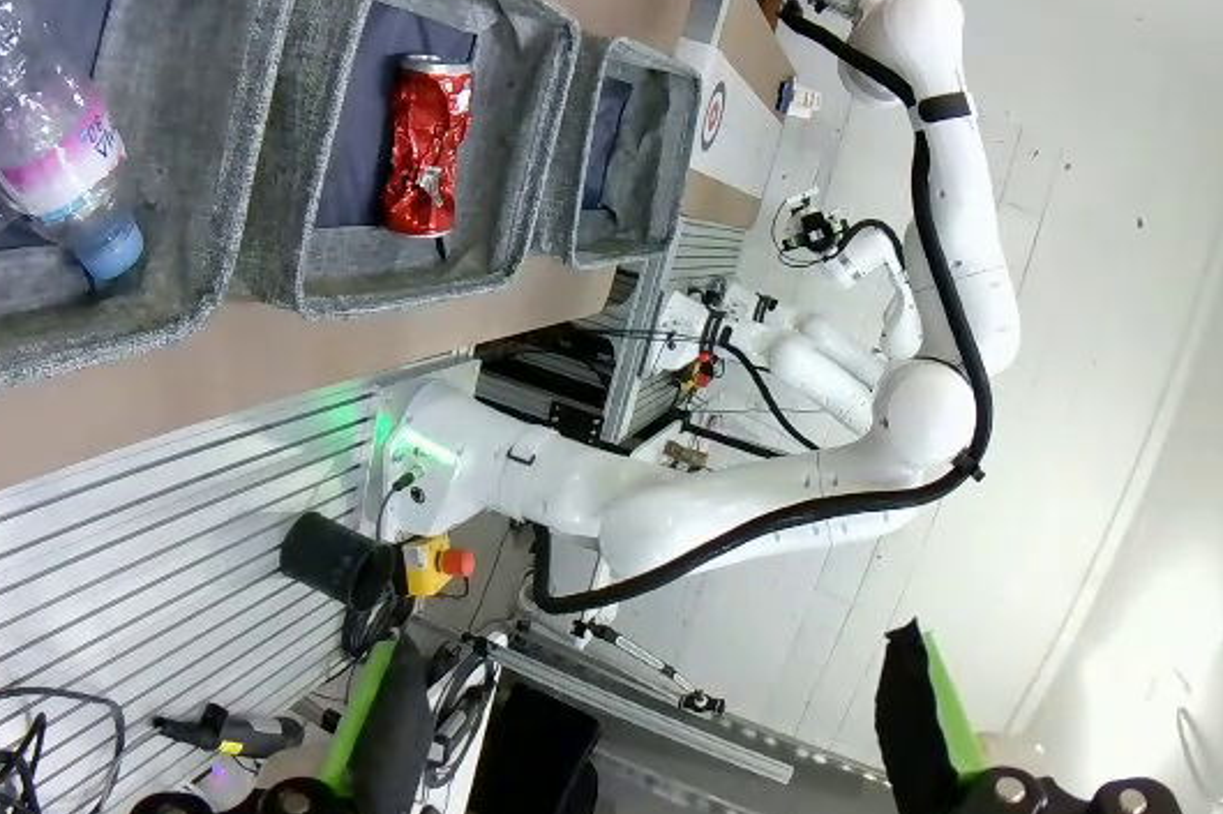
the red can @ (437, 88) width across: 4.6 centimeters.
camera range to the red can @ (437, 88): 51.9 centimeters.
camera range to the bottle @ (51, 146): 26.1 centimeters.
